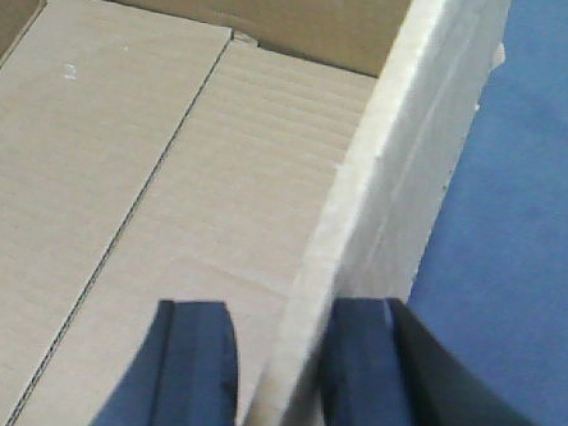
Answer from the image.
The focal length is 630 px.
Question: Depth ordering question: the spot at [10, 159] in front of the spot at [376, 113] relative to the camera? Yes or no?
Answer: no

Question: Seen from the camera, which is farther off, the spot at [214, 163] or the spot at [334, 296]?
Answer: The spot at [214, 163] is farther.

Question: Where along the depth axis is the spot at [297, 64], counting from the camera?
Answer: About 35.7 centimeters from the camera.

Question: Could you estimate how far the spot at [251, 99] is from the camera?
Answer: Around 35.1 centimeters.

